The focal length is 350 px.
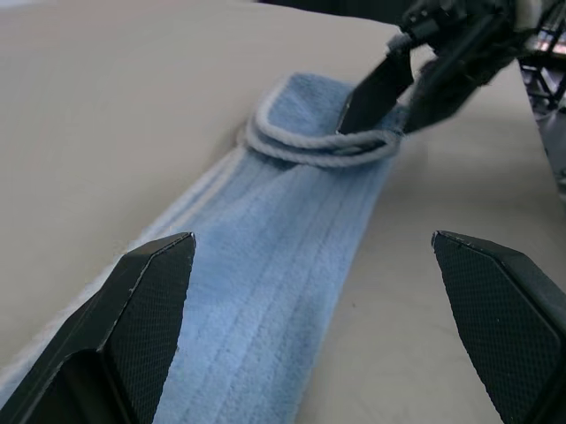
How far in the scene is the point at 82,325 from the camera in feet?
0.20

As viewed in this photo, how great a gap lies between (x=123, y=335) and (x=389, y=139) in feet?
0.64

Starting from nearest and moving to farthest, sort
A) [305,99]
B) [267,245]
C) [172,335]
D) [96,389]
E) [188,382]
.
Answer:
[96,389], [172,335], [188,382], [267,245], [305,99]

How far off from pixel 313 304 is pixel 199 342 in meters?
0.05

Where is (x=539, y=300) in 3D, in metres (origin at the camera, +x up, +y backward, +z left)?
(-0.016, -0.062, -0.046)

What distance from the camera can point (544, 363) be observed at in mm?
60

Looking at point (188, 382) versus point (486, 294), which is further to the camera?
point (188, 382)

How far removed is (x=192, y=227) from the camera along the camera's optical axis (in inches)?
7.31

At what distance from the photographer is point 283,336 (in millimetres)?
147

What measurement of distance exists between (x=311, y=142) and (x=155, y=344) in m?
0.17

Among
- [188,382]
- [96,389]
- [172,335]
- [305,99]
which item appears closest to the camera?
[96,389]

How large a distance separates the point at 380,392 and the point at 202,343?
0.241 feet

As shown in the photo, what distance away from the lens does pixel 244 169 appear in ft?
0.75

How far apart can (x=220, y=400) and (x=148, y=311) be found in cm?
7.2

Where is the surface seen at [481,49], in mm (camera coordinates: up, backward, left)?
(86, -179, -103)

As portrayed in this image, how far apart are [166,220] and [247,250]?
0.173 feet

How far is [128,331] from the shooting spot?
2.50 inches

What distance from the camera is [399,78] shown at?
0.23 meters

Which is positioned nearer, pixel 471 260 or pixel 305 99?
pixel 471 260

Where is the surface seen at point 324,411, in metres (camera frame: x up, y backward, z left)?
(-0.074, -0.130, -0.015)

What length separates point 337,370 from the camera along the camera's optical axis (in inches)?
5.60

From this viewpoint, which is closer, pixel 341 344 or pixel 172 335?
pixel 172 335

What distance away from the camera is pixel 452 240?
0.09 metres
